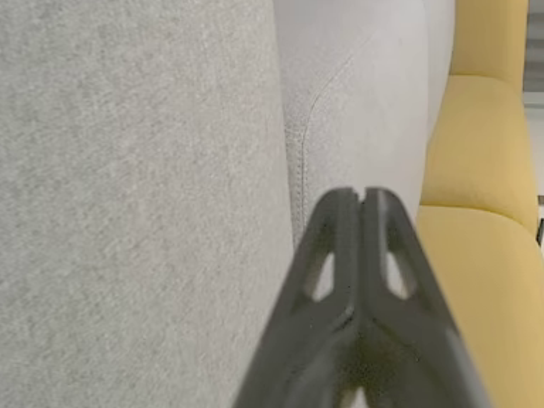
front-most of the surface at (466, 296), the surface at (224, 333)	The surface at (224, 333)
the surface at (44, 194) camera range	0.188m
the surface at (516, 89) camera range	2.661m
